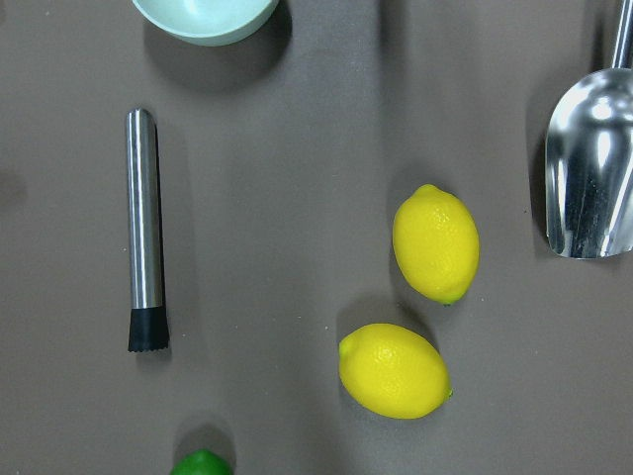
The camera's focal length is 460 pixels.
(1) I want to know how far point [440, 117] is from point [57, 178]. (in millimeters)
Solution: 346
(2) Say the depth of point [57, 178]. (in millimeters)
Solution: 413
(3) Checking: how far is point [170, 41] from my camera right now? (in millimeters)
Solution: 415
(4) Checking: how far is point [616, 388] from point [170, 41]? (in millimeters)
Solution: 487
(5) Say whether point [440, 117] is located less than 300 millimetres from the camera that shot this. Reply YES or NO.
Solution: NO
(6) does the camera sit more than 700 millimetres from point [5, 287]
Reply YES or NO.
Solution: NO
(7) distance camera point [341, 57]
(in millimeters)
Solution: 405
